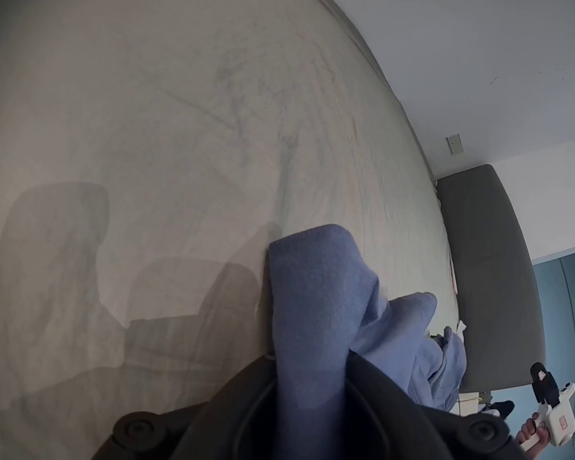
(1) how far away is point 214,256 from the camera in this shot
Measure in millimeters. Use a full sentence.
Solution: Relative to the camera, point 214,256 sits at a depth of 98 mm.
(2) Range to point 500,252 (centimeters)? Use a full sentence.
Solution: Seen from the camera, point 500,252 lies at a depth of 88.5 cm.
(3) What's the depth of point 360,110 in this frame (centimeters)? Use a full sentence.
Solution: The camera is separated from point 360,110 by 35.0 cm.
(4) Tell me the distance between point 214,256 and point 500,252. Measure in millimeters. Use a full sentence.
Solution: As the crow flies, point 214,256 to point 500,252 is 1477 mm.
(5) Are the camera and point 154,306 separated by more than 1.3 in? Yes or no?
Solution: yes
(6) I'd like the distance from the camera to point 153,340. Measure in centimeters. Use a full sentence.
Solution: In camera coordinates, point 153,340 has a depth of 6.8 cm.
